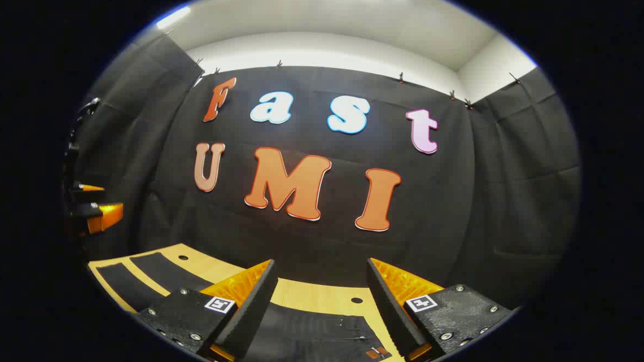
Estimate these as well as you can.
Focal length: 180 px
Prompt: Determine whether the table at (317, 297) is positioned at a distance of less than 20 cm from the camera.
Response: no

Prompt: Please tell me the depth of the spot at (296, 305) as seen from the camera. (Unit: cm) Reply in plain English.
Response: Around 50.5 cm.

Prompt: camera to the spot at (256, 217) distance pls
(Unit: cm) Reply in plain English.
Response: The spot at (256, 217) sits about 78.3 cm away.

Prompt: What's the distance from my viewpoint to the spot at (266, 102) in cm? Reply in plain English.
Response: About 86.1 cm from the camera.

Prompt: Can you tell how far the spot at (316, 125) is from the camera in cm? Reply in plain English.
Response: Around 82.8 cm.

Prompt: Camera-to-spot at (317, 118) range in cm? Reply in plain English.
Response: It's about 83.3 cm away.

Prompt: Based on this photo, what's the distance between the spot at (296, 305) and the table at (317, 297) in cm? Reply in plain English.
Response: Roughly 12.3 cm.

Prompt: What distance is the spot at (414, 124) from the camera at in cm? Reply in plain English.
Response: I'd estimate 81.4 cm.

